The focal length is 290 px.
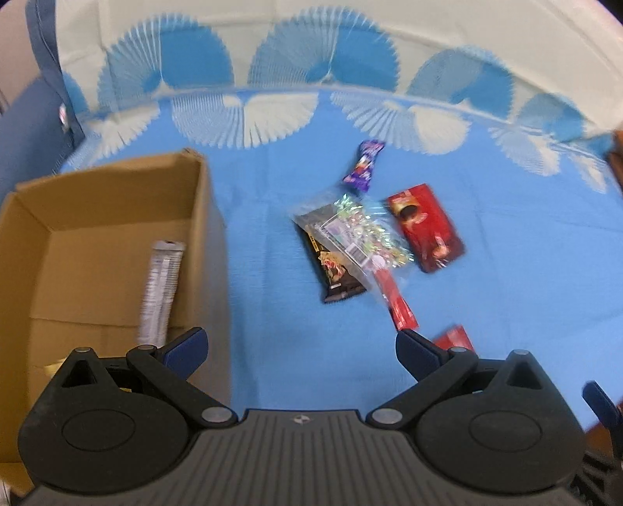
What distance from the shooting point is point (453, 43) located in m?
0.373

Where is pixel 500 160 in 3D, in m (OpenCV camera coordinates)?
(0.379, -0.192, 0.439)

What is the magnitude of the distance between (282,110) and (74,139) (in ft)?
1.376

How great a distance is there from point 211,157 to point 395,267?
308mm

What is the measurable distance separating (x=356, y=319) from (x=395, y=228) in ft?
0.434

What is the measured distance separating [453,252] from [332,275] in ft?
0.561

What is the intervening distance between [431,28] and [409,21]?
0.044 m

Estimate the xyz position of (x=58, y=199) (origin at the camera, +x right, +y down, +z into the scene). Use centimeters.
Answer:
(-30.1, -7.5, 25.4)

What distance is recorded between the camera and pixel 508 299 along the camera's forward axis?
32.7cm

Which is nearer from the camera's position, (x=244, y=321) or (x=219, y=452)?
(x=219, y=452)

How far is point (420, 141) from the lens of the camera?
440 millimetres

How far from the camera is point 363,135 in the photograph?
1.433ft

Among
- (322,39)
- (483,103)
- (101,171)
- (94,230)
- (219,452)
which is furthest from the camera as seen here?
(483,103)

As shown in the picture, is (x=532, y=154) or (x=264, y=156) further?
(x=532, y=154)

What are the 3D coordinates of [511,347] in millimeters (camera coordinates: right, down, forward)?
(275, 116, 298)

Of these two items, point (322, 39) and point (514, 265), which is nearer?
point (514, 265)

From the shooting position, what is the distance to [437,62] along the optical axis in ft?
1.356

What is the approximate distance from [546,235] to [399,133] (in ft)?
1.059

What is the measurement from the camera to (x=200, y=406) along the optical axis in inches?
2.46

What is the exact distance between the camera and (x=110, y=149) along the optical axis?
0.411m

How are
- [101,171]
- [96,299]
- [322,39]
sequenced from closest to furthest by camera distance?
[101,171]
[96,299]
[322,39]

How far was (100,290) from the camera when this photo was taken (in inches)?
10.95

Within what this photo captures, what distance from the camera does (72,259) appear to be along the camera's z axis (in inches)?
11.35
